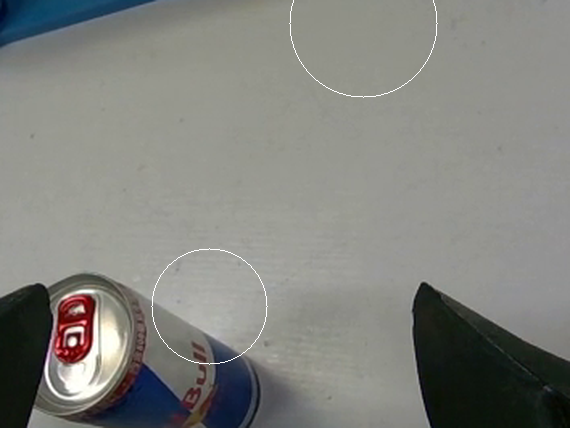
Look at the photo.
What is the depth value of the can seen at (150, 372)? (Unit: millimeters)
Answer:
Estimated at 226 mm.
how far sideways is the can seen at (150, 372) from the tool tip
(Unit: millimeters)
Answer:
31 mm to the left.
